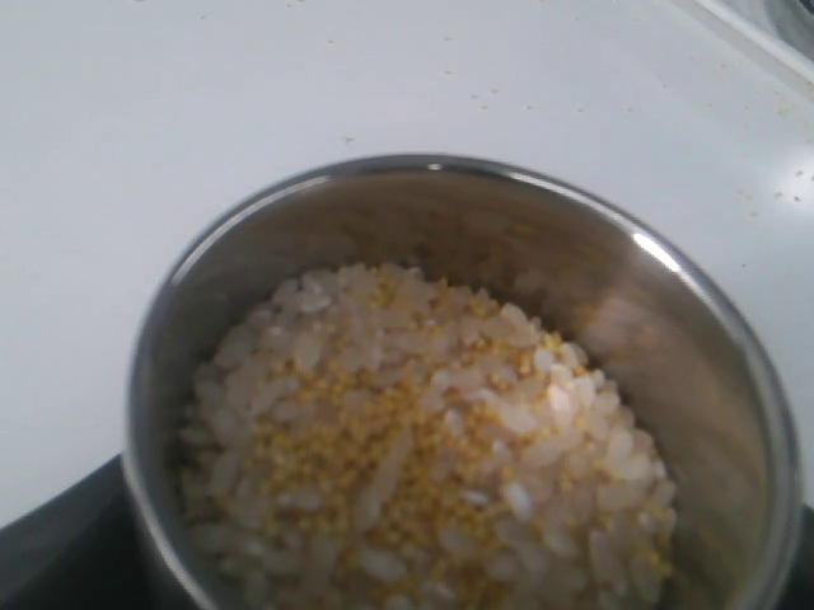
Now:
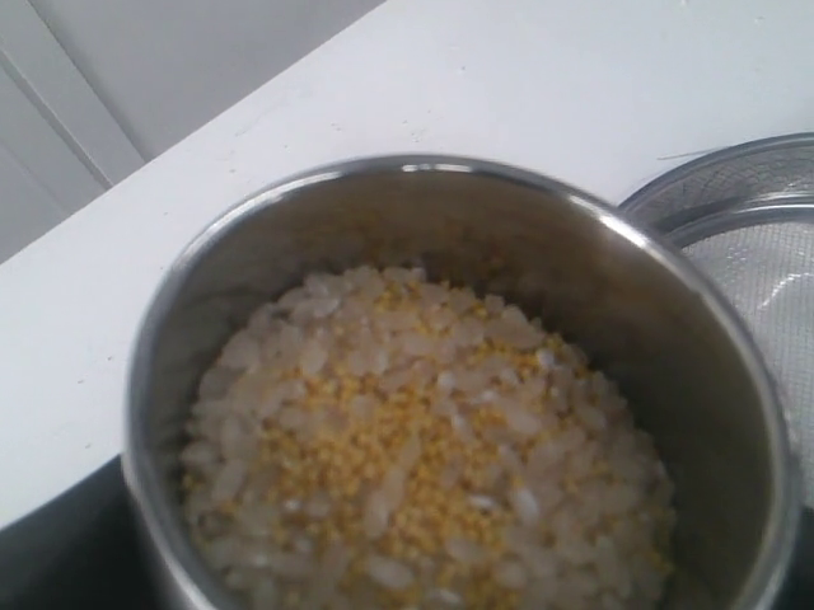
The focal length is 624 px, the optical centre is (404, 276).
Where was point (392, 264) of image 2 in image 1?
moved
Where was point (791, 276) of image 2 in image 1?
out of view
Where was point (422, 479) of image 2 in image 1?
moved
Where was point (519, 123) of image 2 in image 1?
out of view
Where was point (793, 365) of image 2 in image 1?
out of view
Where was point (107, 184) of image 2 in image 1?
out of view
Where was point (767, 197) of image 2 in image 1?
out of view
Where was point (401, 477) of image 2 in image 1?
moved
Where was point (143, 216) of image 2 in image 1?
out of view
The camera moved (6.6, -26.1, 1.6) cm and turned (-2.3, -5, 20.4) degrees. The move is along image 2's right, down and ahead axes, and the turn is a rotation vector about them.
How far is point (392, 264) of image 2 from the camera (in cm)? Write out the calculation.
Match in image 1: it moved, so can't triangulate
Estimated depth ≈ 11.8 cm
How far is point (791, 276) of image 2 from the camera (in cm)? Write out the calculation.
Match in image 1: out of view, so can't triangulate
Estimated depth ≈ 27.1 cm
